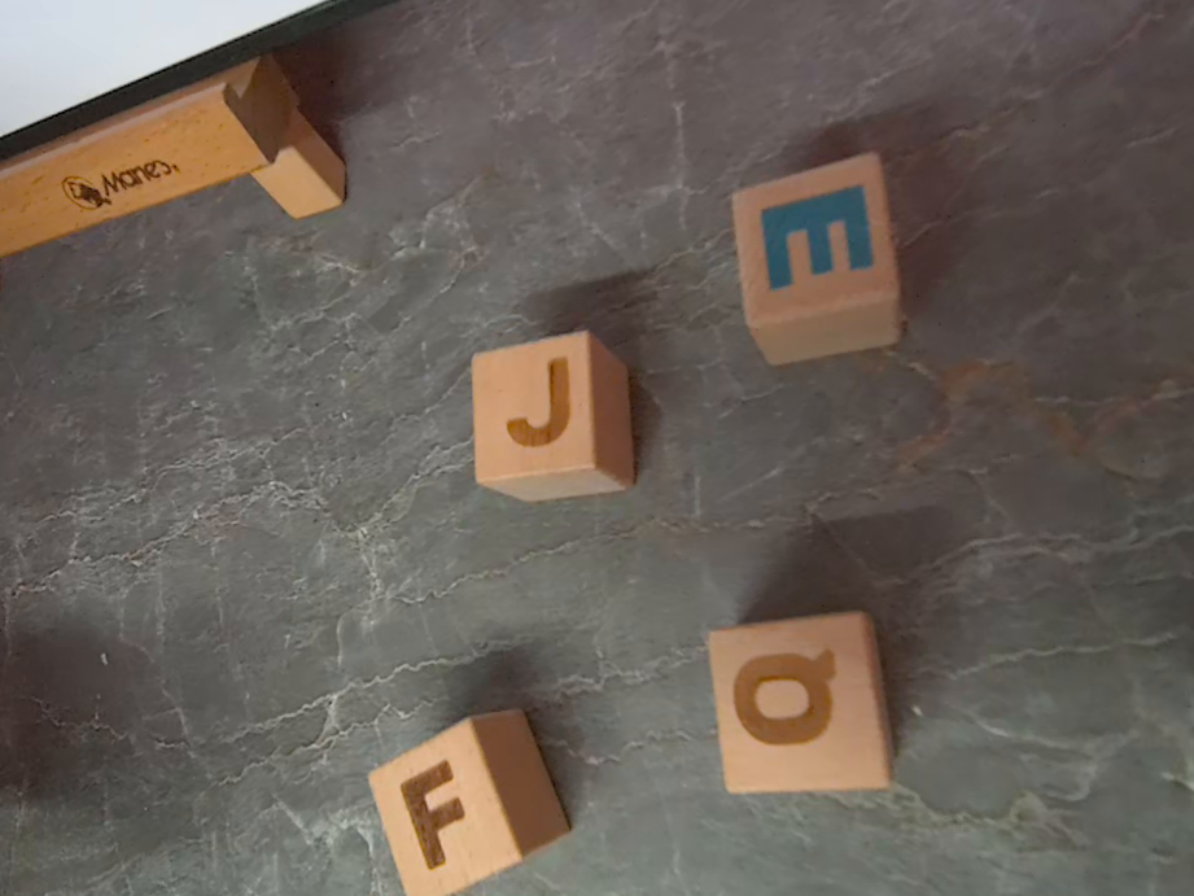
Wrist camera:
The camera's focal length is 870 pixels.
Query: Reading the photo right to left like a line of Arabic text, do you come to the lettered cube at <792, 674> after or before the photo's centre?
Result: before
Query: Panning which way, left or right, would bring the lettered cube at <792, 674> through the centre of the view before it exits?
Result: right
